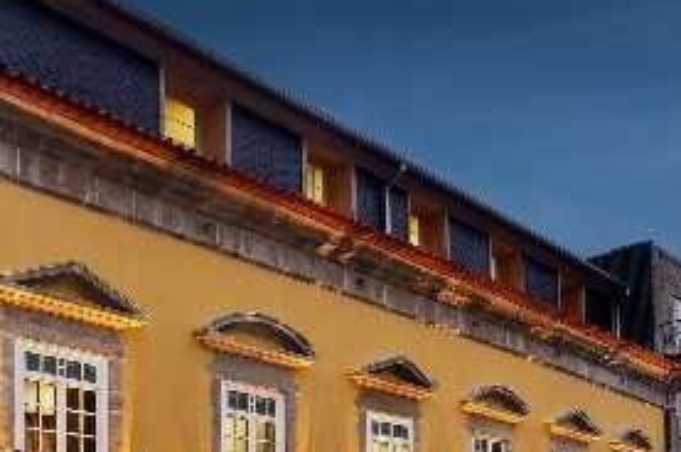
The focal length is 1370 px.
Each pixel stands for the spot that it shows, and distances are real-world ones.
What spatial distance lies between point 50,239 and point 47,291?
68 cm

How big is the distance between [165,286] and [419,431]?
7301 millimetres

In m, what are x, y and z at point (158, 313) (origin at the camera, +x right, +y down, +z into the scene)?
(-2.48, 1.19, 18.49)

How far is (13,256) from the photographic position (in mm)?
16490

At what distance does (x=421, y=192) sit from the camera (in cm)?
2662

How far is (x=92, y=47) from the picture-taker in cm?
1898

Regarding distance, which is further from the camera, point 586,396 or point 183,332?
point 586,396

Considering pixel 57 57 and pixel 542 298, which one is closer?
pixel 57 57

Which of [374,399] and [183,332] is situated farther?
[374,399]

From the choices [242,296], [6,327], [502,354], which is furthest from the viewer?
[502,354]

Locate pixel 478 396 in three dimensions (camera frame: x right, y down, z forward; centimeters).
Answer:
(262, 327, 2634)

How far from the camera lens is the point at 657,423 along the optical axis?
35.1m

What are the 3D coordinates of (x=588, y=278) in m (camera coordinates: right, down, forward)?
(5.99, 1.30, 33.81)

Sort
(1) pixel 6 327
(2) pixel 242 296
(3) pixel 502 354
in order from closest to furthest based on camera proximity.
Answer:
(1) pixel 6 327 → (2) pixel 242 296 → (3) pixel 502 354

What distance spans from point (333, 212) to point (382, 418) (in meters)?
3.90

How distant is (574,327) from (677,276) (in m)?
9.96

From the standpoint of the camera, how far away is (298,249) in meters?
21.6

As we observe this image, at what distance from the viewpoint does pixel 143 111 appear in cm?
1963

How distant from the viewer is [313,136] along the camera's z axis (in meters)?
23.3

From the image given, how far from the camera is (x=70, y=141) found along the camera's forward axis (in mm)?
17217

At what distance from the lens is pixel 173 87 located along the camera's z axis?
20.7 metres

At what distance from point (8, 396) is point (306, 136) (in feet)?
27.9

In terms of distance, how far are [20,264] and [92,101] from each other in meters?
3.06
